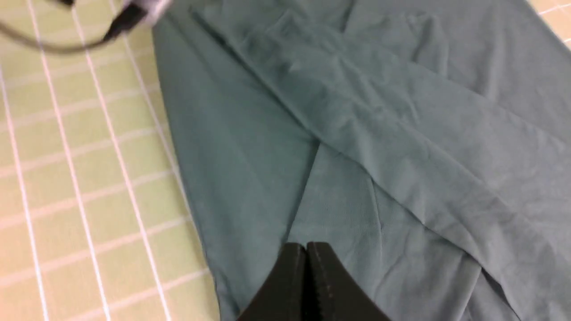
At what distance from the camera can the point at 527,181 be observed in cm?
39.6

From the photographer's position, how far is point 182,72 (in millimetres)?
438

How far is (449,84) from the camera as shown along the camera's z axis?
442 mm

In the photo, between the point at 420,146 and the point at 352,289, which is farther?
the point at 420,146

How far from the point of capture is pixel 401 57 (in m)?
0.463

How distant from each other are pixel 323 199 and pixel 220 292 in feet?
0.399

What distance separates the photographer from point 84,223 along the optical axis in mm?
343

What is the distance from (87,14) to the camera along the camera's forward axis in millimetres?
448

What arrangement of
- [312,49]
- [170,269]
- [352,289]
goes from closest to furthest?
[352,289] < [170,269] < [312,49]

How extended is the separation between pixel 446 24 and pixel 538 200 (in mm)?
240

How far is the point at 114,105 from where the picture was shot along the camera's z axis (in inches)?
15.87

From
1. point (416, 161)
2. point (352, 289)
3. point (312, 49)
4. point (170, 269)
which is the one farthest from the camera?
point (312, 49)

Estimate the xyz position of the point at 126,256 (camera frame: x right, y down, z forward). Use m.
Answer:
(-0.137, 0.073, 0.333)

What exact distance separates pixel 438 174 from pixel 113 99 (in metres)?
0.329

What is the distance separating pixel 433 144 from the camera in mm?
408

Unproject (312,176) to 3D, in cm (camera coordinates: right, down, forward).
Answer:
(1.8, 0.8, 38.4)

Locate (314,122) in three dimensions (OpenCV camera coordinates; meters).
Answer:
(0.021, -0.047, 0.418)

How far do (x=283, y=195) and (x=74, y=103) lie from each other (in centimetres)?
22.5

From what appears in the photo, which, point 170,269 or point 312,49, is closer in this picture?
point 170,269

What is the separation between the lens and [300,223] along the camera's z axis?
359mm

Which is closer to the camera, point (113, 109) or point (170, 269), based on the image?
point (170, 269)

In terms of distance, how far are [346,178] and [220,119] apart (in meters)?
0.140

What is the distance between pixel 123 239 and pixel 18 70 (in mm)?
221
